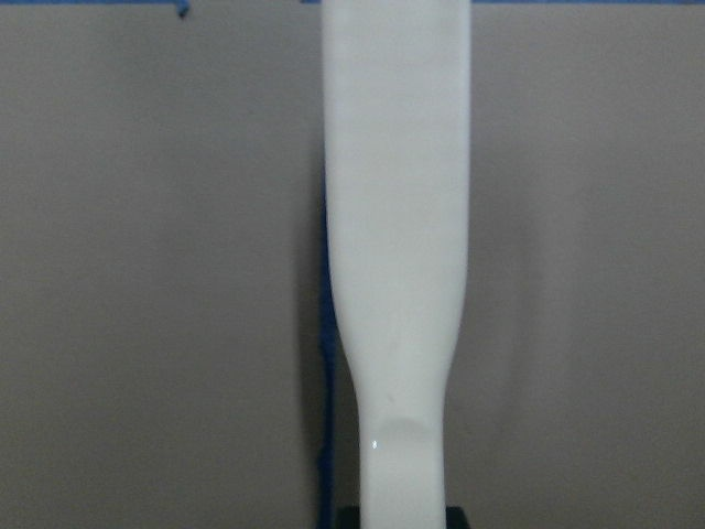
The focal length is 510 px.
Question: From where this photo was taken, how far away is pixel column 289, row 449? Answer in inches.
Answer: That's 11.3 inches.

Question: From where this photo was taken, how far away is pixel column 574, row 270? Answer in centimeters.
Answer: Roughly 28.3 centimeters.

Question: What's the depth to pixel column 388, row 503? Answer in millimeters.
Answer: 118 millimeters from the camera.

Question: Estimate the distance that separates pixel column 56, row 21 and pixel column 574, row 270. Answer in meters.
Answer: Just about 0.317 meters.

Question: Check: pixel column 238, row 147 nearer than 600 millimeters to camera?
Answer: Yep

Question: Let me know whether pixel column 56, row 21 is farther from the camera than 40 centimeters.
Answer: Nope

